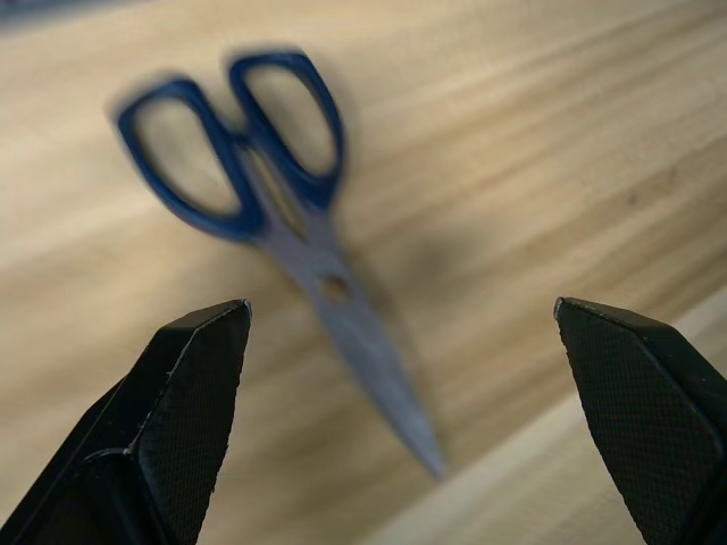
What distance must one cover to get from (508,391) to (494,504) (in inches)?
1.57

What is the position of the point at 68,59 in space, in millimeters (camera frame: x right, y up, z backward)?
(-115, 86, -173)

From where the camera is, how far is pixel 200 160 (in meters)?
0.171

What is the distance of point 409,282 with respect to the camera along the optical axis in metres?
0.173

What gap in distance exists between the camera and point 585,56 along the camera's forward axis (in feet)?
0.739

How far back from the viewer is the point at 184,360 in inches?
2.75

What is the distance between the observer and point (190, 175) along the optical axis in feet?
0.553

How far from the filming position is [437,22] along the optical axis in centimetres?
21.1

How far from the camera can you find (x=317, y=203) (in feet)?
0.568

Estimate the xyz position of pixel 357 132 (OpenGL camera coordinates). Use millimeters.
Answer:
(-2, 61, -188)

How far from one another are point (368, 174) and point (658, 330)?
0.422 feet

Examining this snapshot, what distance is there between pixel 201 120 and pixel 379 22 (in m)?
0.097

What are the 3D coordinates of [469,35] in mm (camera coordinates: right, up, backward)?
(52, 116, -212)

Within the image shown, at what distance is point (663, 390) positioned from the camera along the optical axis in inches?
2.65

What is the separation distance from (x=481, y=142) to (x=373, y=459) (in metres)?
0.140

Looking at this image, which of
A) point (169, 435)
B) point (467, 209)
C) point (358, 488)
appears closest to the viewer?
point (169, 435)

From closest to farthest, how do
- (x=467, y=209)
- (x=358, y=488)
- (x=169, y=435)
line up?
(x=169, y=435), (x=358, y=488), (x=467, y=209)

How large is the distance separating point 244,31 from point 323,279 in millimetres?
116

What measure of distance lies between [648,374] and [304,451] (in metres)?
0.106

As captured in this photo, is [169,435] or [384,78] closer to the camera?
[169,435]

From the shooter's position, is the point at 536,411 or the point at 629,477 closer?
the point at 629,477

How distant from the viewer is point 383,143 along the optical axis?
0.189 m

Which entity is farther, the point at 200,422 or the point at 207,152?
the point at 207,152
